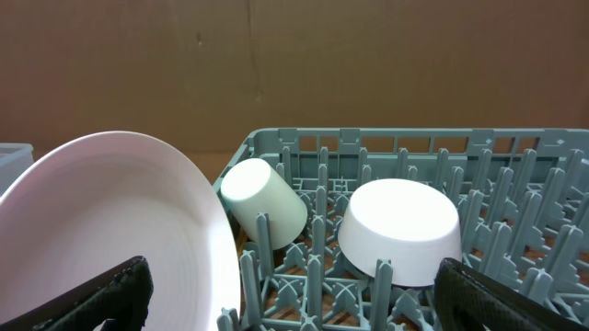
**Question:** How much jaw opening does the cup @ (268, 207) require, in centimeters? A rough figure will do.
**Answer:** Close to 6 cm.

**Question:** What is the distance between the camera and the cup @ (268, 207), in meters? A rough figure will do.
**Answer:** About 0.30 m.

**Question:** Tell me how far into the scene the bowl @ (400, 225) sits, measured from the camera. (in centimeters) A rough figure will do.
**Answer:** It's 26 cm away.

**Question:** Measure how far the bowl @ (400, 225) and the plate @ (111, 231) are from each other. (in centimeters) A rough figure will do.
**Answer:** ~22 cm

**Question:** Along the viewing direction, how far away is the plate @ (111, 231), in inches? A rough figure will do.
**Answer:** The camera is 7 in from the plate @ (111, 231).

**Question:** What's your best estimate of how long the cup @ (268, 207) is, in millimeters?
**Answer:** About 104 mm, I think.

